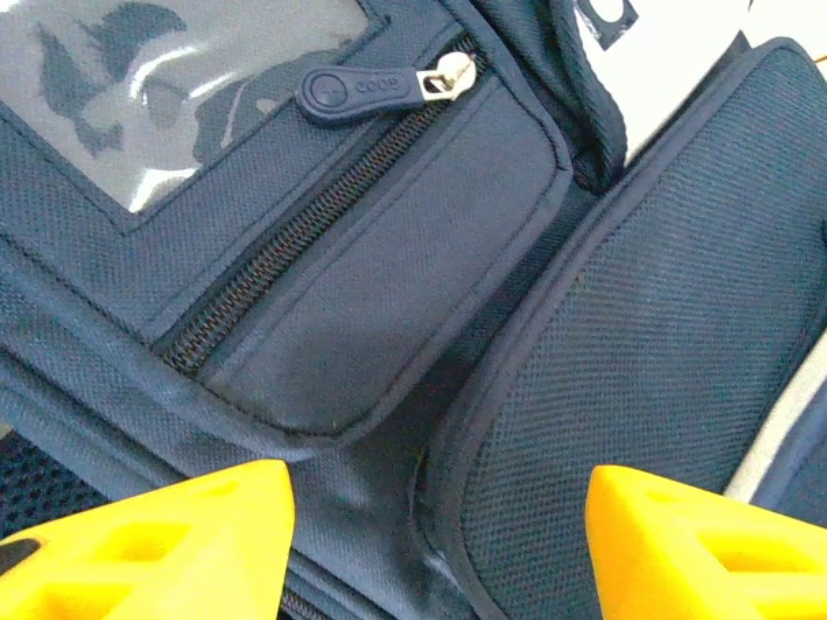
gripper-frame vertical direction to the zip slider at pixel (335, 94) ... up
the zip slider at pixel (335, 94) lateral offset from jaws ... left 2.5 cm
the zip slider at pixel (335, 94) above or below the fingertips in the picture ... above
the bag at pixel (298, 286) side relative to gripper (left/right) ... left
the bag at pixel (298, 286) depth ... 11.2 cm
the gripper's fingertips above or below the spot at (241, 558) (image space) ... above
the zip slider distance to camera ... 12.0 cm
